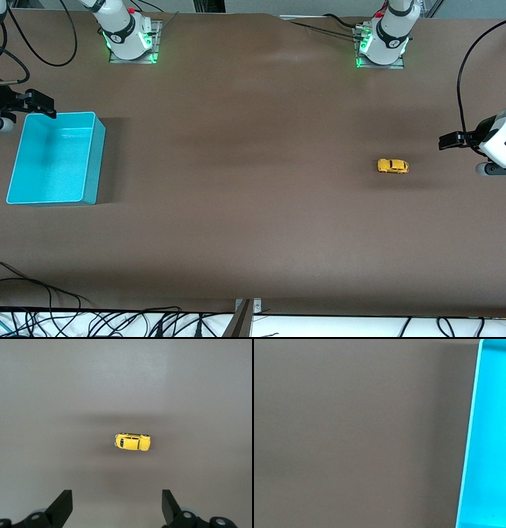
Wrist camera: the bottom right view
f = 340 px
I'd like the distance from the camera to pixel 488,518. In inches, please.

That's 22 inches.

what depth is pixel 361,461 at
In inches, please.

It's roughly 23 inches from the lens.

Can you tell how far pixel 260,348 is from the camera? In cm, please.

Looks like 57 centimeters.

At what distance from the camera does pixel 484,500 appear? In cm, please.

I'd say 55 centimeters.

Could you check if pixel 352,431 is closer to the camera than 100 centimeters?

yes

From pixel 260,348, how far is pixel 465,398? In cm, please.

It comes to 33 centimeters.

